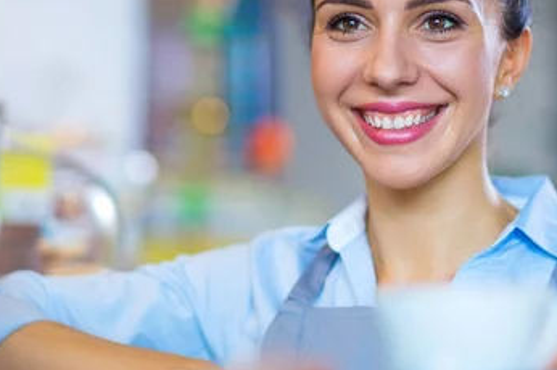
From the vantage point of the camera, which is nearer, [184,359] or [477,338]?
[477,338]

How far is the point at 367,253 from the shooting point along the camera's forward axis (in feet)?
4.26

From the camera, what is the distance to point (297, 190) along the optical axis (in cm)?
327

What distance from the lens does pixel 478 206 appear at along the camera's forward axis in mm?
1265

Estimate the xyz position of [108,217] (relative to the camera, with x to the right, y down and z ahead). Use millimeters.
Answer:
(-198, 38, 1507)

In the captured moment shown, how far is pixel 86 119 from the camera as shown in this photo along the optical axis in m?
2.54

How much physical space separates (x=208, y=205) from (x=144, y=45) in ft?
1.35

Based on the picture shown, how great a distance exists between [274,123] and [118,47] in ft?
1.97

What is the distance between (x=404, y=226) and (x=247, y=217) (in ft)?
5.81

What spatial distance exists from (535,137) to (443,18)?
7.10 feet

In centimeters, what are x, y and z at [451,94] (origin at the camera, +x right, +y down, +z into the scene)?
(16, -8, 117)

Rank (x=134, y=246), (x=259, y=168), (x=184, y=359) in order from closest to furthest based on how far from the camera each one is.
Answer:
(x=184, y=359) < (x=134, y=246) < (x=259, y=168)

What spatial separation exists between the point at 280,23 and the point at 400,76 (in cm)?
211

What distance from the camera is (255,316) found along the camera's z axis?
131 cm

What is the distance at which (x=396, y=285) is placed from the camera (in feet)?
4.18

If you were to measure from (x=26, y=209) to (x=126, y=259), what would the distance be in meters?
0.20

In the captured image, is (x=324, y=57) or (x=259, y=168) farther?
(x=259, y=168)

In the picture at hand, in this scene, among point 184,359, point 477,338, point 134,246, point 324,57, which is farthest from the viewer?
point 134,246

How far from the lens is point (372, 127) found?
1.20 m

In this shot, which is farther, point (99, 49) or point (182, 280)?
point (99, 49)

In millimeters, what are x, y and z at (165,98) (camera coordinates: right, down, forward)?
(-270, -205, 3069)

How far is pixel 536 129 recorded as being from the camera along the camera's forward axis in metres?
3.28

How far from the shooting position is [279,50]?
3228 mm
